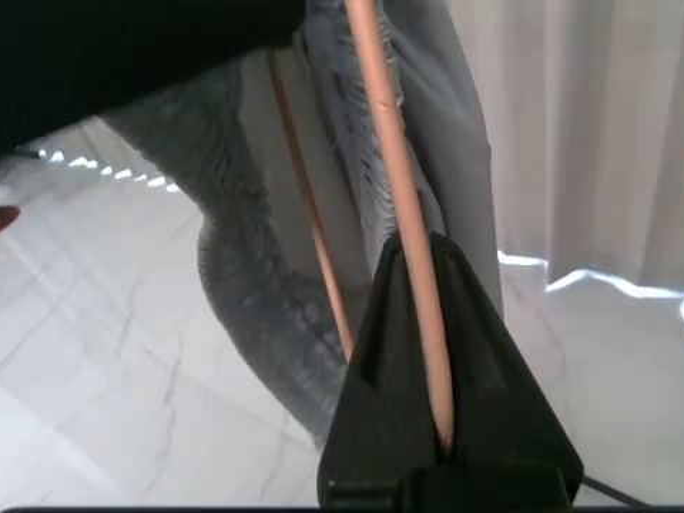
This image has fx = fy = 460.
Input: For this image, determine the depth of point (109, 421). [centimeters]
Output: 144.8
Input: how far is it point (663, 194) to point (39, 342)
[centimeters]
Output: 217.6
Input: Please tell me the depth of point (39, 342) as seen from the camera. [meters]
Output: 1.842
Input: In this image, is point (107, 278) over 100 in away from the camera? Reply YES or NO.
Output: NO
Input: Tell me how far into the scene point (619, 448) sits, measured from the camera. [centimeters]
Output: 102.0
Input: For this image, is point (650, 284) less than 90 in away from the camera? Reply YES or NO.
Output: YES
